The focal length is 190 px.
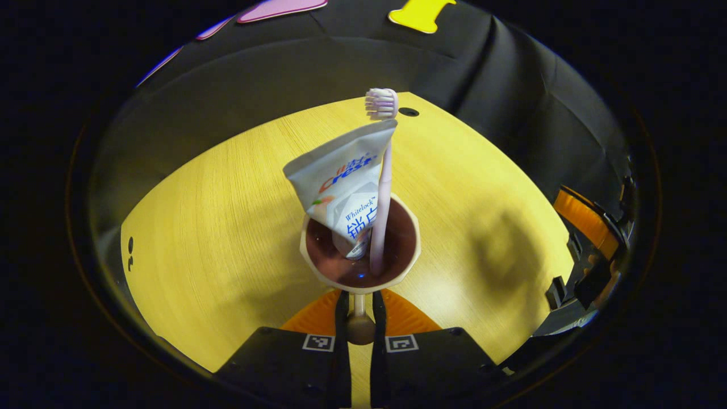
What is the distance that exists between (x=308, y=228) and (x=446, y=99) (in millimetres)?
689

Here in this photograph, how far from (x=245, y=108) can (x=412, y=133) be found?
1.170 feet

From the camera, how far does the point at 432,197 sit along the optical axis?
270 millimetres

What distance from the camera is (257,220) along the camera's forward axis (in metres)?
0.230

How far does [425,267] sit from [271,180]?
0.898ft

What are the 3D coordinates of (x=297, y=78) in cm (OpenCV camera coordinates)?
(-12.7, -29.1, 24.4)

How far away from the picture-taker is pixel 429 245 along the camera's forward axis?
0.230 meters

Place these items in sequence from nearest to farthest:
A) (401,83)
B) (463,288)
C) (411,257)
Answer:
1. (411,257)
2. (463,288)
3. (401,83)

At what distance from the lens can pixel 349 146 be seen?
68 mm

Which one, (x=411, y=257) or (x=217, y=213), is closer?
(x=411, y=257)

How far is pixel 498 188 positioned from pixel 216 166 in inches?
22.76

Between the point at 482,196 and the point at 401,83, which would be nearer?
the point at 482,196

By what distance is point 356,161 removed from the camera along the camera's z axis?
0.253 ft

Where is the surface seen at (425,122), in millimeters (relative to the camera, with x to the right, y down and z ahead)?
(153, -248, 382)

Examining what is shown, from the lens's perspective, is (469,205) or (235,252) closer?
(235,252)

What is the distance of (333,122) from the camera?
1.147ft

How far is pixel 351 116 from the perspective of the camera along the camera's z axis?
364 millimetres

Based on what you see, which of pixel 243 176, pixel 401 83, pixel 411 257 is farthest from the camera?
pixel 401 83

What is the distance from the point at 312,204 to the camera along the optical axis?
0.080 meters

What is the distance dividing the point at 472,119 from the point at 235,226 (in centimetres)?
81.2

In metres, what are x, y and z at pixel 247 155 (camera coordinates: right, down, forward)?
(-0.226, -0.122, 0.291)

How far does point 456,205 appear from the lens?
0.264 metres

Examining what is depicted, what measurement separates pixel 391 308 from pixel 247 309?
197 mm
